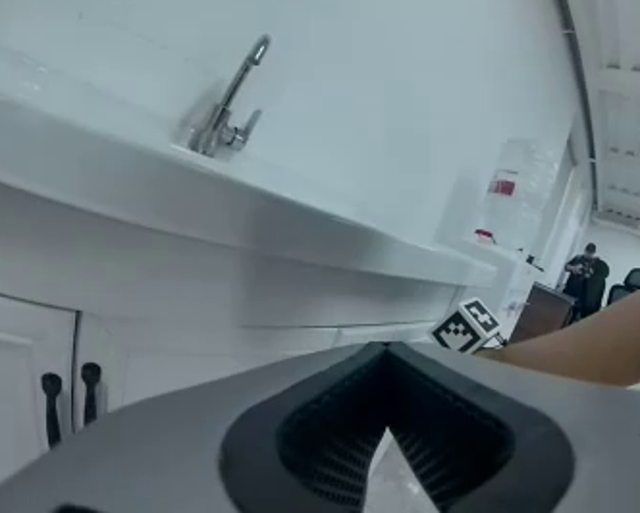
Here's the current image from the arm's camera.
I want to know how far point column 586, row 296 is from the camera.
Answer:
191.8 centimetres
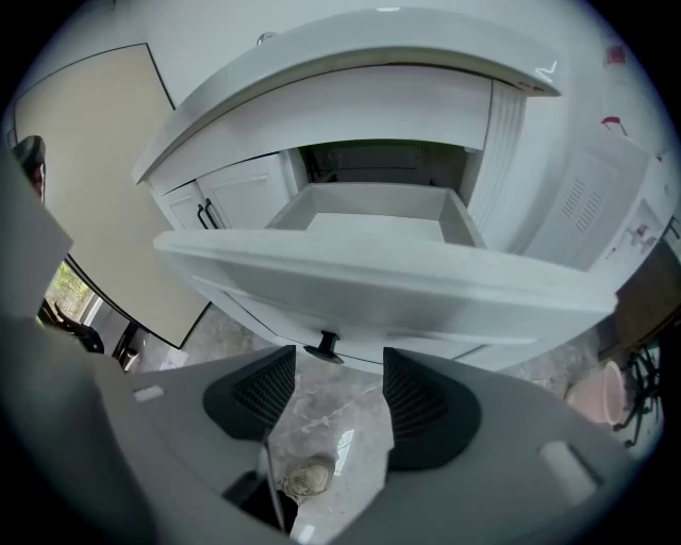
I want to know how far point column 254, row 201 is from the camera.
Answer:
29.2 centimetres
